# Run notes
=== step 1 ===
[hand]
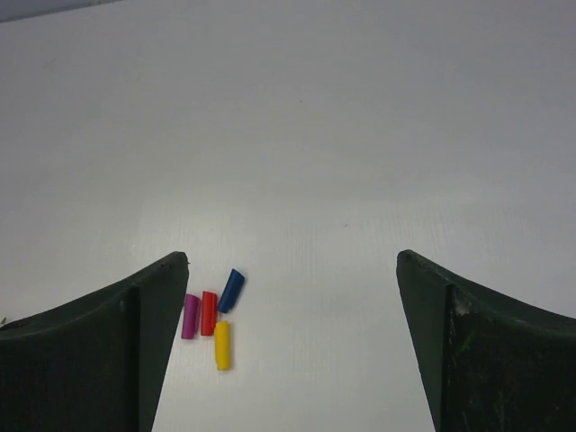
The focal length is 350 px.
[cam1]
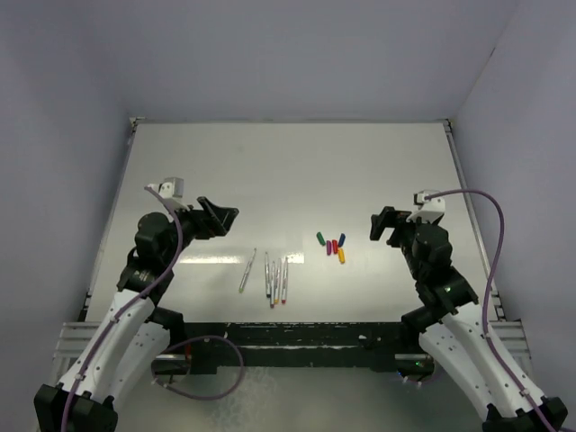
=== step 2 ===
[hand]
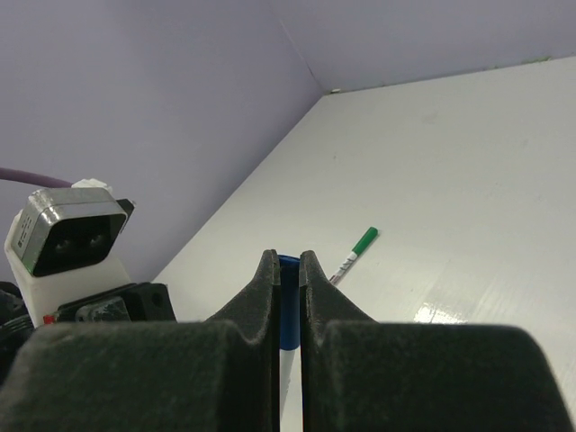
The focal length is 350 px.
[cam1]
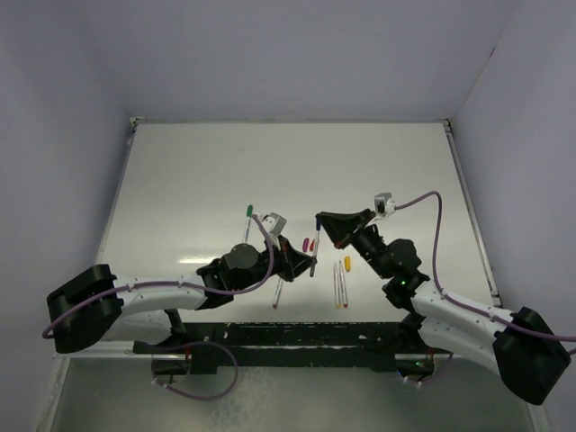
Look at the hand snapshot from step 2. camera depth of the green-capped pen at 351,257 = 17.4 inches.
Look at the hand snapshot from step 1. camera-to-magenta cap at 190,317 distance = 13.0 inches.
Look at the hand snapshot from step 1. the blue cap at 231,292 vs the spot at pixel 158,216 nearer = The blue cap at 231,292.
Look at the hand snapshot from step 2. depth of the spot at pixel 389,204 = 18.9 inches.
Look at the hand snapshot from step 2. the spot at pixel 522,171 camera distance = 15.4 inches.
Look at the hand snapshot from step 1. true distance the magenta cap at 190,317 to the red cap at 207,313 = 0.7 inches.
